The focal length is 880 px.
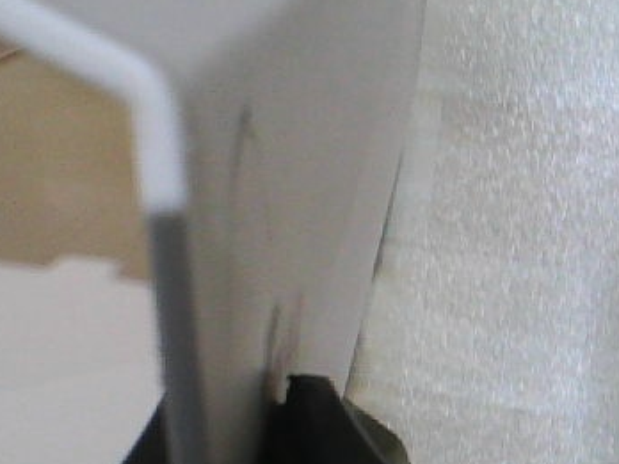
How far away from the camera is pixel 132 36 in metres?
0.066

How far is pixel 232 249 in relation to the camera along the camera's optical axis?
0.273 feet

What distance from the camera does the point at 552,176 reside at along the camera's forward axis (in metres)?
0.738

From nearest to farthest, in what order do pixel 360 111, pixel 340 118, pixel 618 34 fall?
pixel 340 118, pixel 360 111, pixel 618 34

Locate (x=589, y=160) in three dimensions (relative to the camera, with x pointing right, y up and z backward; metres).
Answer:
(0.225, 0.058, -0.731)

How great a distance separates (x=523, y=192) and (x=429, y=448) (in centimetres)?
23.5

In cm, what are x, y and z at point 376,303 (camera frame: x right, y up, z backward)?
(5.8, -6.2, -77.8)

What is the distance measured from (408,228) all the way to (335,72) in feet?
2.137

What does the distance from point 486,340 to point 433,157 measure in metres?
0.161

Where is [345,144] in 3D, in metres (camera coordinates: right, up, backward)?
(0.006, 0.015, -0.149)

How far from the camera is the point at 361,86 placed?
0.502 ft

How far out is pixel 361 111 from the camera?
0.526 feet

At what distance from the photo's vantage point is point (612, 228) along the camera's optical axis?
2.398 ft

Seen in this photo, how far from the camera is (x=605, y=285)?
0.735 metres

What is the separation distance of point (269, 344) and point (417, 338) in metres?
0.672

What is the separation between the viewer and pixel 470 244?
75.7 centimetres

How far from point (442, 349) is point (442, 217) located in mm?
113

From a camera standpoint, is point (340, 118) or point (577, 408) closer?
point (340, 118)

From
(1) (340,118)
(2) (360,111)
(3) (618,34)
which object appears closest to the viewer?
(1) (340,118)

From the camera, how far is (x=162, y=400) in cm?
9.1

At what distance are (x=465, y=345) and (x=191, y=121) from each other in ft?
2.363

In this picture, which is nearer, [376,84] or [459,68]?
[376,84]

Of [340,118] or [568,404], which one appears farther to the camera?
[568,404]
